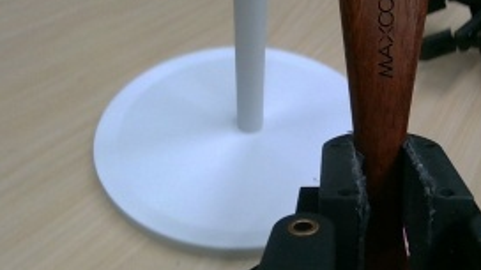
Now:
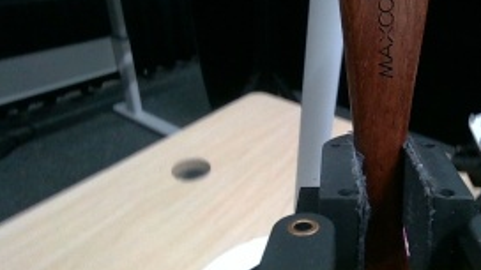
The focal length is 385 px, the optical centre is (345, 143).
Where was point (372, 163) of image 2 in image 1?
moved
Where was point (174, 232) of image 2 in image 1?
[124, 37]
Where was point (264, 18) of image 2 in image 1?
out of view
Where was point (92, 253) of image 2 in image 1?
[26, 47]
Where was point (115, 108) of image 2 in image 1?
out of view
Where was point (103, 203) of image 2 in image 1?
[42, 4]
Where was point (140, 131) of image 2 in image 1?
hidden
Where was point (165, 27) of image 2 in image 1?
out of view
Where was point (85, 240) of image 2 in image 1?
[18, 35]
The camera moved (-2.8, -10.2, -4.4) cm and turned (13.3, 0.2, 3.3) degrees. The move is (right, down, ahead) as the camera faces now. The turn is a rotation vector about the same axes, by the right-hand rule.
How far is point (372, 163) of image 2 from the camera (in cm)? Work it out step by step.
Same point in image 1: it moved, so can't triangulate
Estimated depth ≈ 10.0 cm
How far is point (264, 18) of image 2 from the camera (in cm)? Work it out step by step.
Same point in image 1: out of view, so can't triangulate
Estimated depth ≈ 149.4 cm
